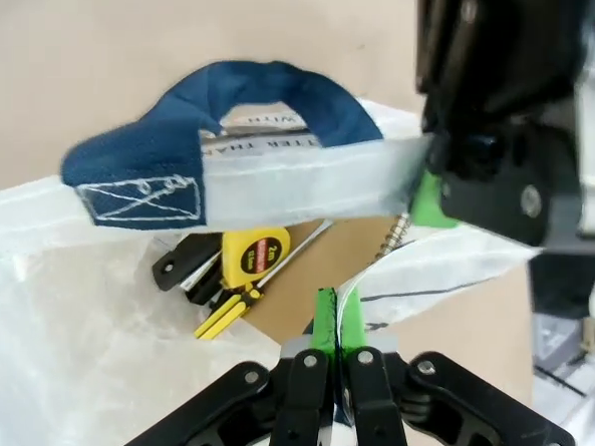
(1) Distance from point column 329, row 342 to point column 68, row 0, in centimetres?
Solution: It's about 44.6 centimetres.
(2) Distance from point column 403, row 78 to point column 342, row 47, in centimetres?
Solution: It's about 8.7 centimetres.
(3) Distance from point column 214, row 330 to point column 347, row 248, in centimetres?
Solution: It's about 16.0 centimetres.
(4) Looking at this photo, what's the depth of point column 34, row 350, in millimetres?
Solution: That's 301 millimetres.
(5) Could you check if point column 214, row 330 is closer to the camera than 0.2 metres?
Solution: no
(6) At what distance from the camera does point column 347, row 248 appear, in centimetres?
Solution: I'd estimate 36.1 centimetres.
